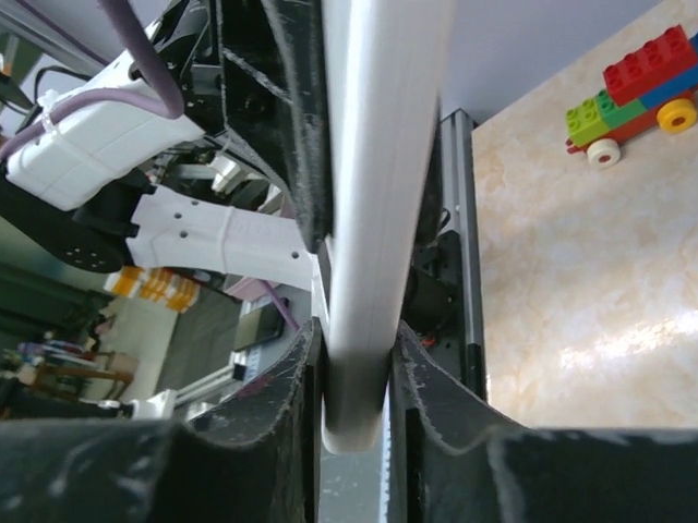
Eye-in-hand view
Estimate depth: the point at column 22, row 282. I need it in m. 4.559m
distance from camera to the point at column 291, row 97, in m? 0.103m
Can you tell how far the point at column 617, row 111 is from the camera, in m? 0.398m
How far away from the viewer does the point at column 291, row 428 sit, in m? 0.081m
Order the point at column 327, row 36 and the point at column 188, row 432 by distance to the camera: which is closest? the point at column 188, row 432
What's the distance from my viewpoint to the point at column 89, row 304, in m? 4.890m
